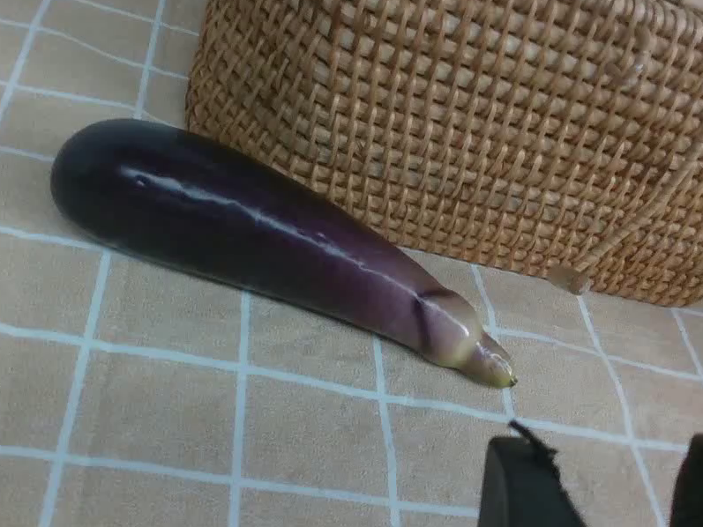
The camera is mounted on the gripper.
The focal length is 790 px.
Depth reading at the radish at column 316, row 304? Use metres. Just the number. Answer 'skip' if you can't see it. skip
Kindly provide the distance between the point at column 679, row 295 and the point at column 669, row 214. Use metres. Just the number. 0.052
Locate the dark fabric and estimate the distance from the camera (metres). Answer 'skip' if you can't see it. skip
What's the depth to the eggplant at column 262, row 238? Use metres. Just the number. Answer 'skip' if you can't see it. 0.249
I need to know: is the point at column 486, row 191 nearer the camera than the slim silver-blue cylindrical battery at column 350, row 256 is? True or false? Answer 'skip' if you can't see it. skip
